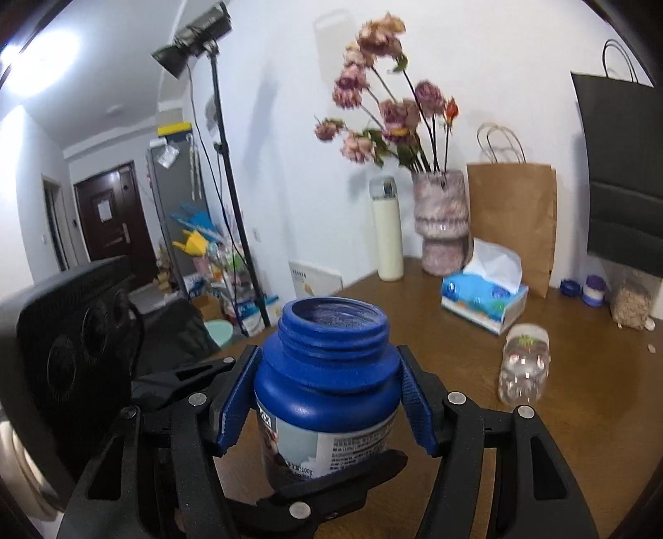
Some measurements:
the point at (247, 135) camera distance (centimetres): 123.2
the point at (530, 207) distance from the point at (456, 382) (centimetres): 36.9
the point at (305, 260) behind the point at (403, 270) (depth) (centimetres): 65.1
